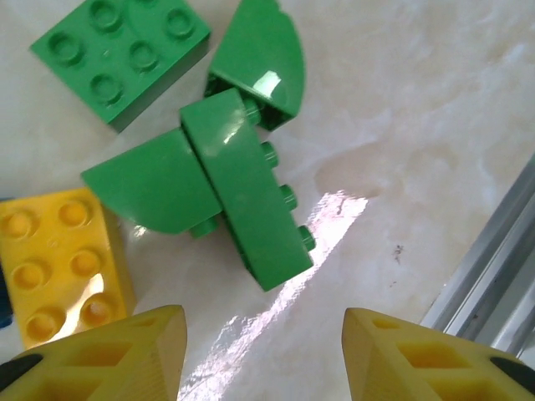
Question: What lateral offset do the fingertips have to make up to be aligned with the yellow brick at [58, 259] in inches? Use signs: + is right.
Answer: -2.5

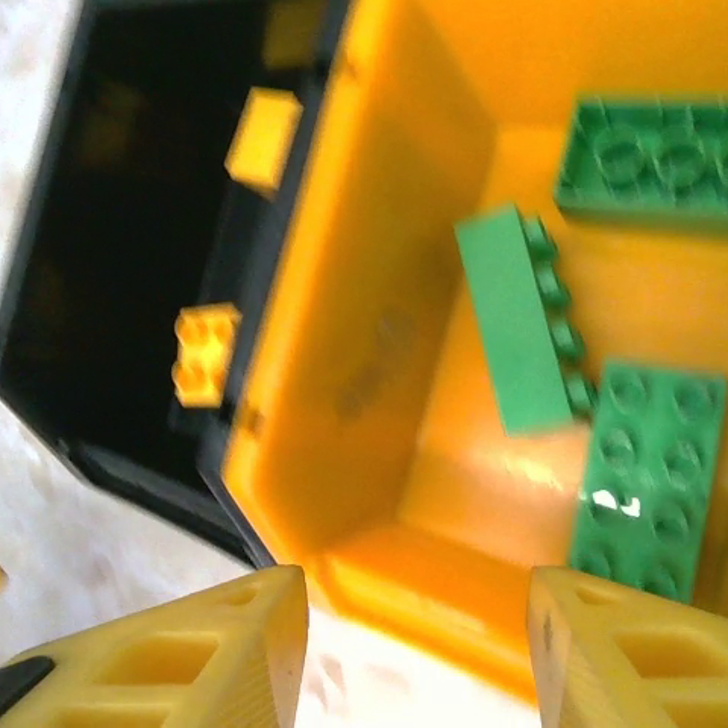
Question: What lateral offset do the fingertips have to make up to be aligned with the glossy orange bin at [384, 379] in inches? Count right as positive.
Answer: -0.4

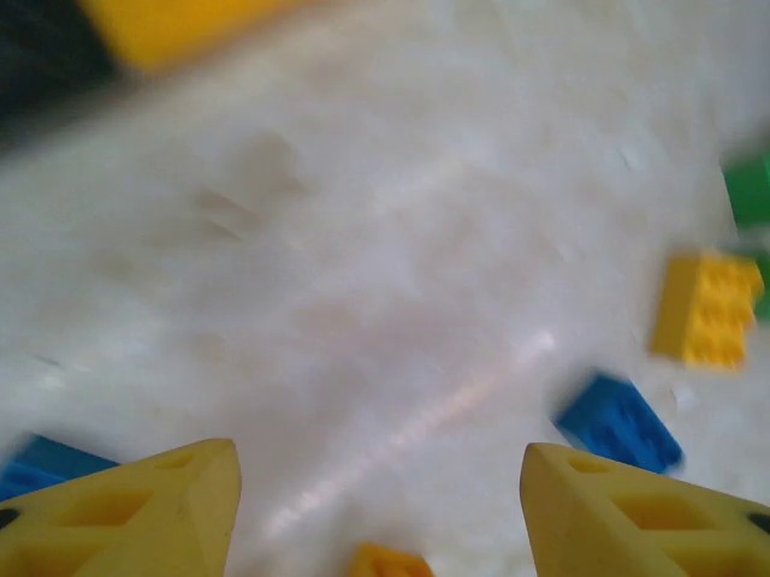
Question: What lateral offset do the fingertips have to make up to be aligned with the blue brick at [617, 421] in inches? Positive means right.
Answer: 3.8

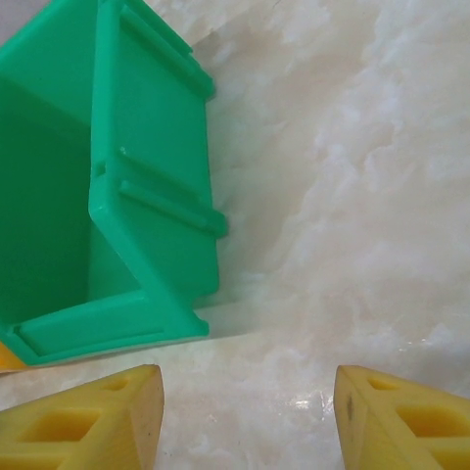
Question: What lateral offset do the fingertips have to make up to be aligned with the green bin at [154, 147] in inches? Use signs: + is right.
Answer: -1.6

